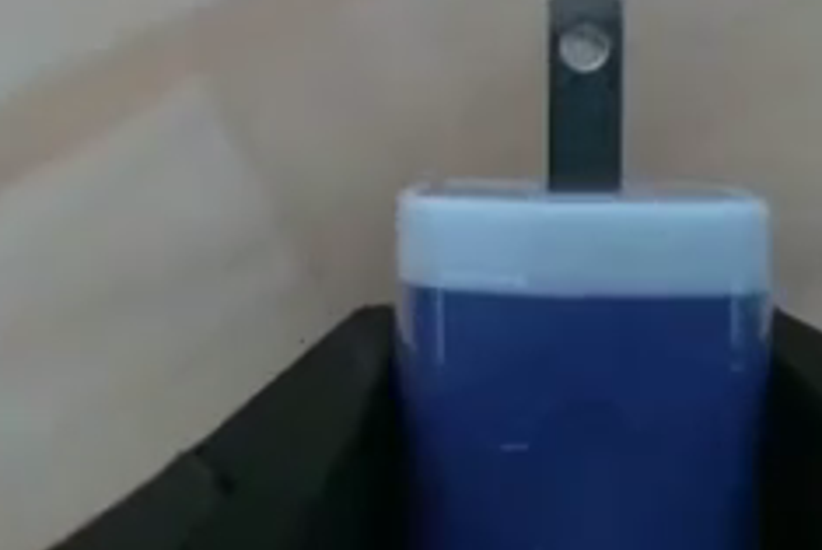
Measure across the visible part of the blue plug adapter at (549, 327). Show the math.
True size ≈ 2.7 cm
Edges: (404, 327), (767, 327)
Apparent size = 767 - 404 = 363 px
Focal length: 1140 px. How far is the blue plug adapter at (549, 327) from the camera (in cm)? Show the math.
Depth = focal length * true size / apparent size = 1140 * 2.7 / 363 = 8.5 cm
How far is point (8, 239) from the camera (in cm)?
11.3
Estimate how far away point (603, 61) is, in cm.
8.7
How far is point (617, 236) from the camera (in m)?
0.081
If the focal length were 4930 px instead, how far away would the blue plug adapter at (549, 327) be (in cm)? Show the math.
Depth = focal length * true size / apparent size = 4930 * 2.7 / 363 = 36.7 cm
